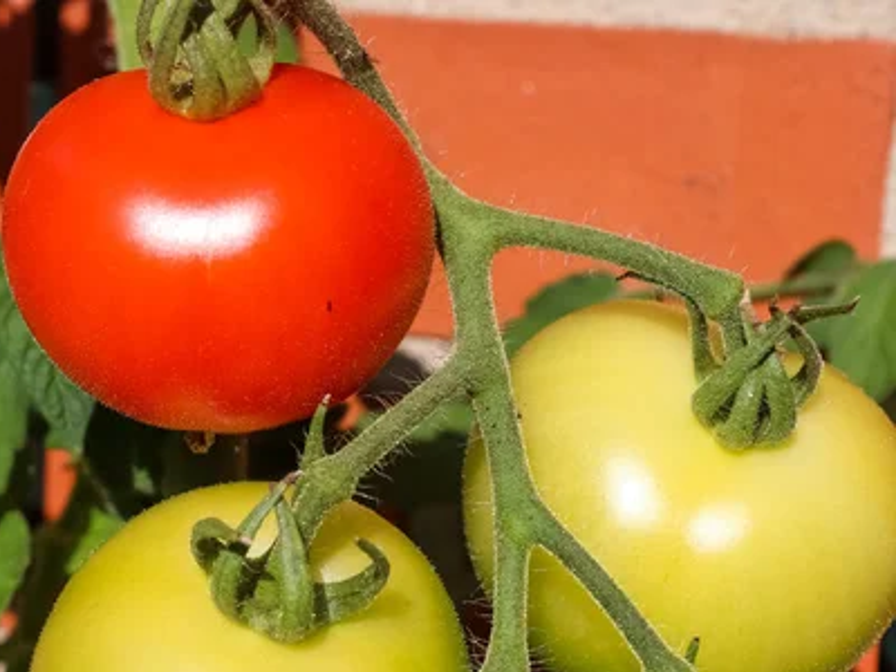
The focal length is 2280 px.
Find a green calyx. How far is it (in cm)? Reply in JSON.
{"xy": [281, 567], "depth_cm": 30.9}
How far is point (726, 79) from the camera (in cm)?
48.7
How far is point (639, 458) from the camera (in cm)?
34.0
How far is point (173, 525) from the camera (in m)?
0.33
